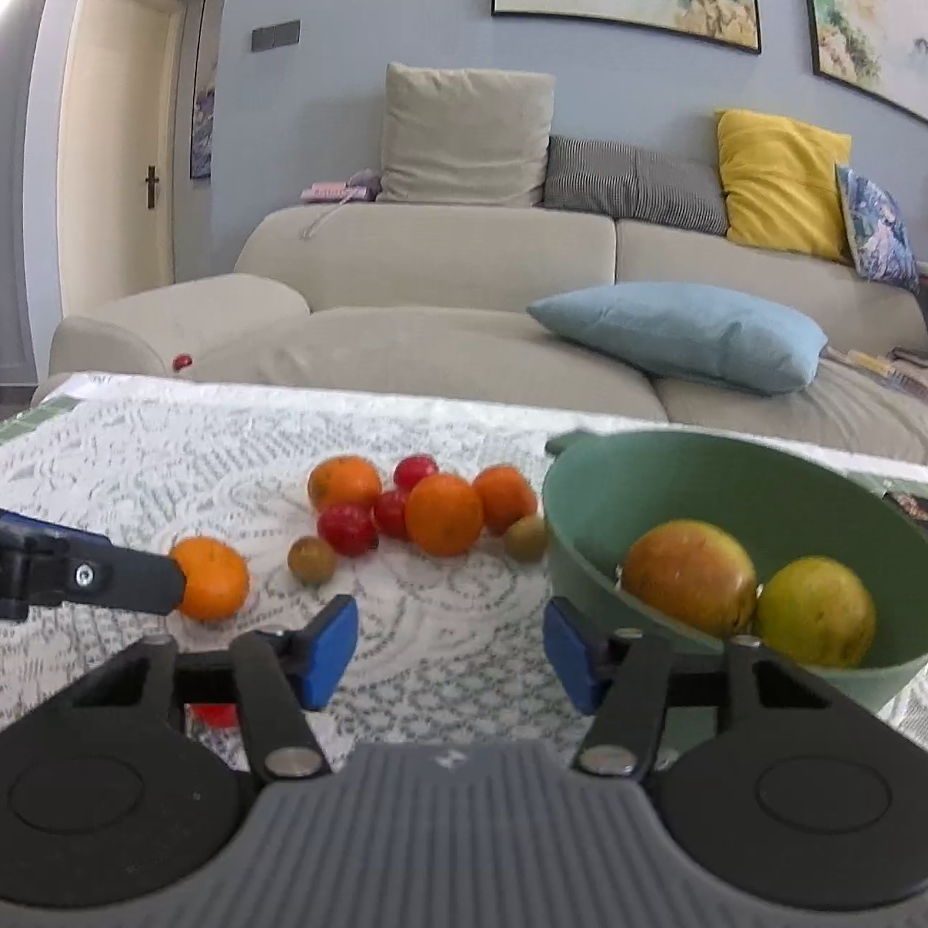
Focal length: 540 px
**For a close-range photo scan at the same distance, which of the reddish fruit located at <345, 526> or the blue cushion located at <671, 329> would take more shots to cover completely? Return JSON.**
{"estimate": "the blue cushion"}

**If the image were mirrored left to right before planning, on which side, right or left, would the bowl located at <611, 487> appear? Return JSON.**
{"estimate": "left"}

**If the reddish fruit located at <345, 526> were used as a stand-in for the size of the blue cushion located at <671, 329>, would that underestimate or overestimate the size of the blue cushion located at <671, 329>? Return JSON.**
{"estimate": "underestimate"}

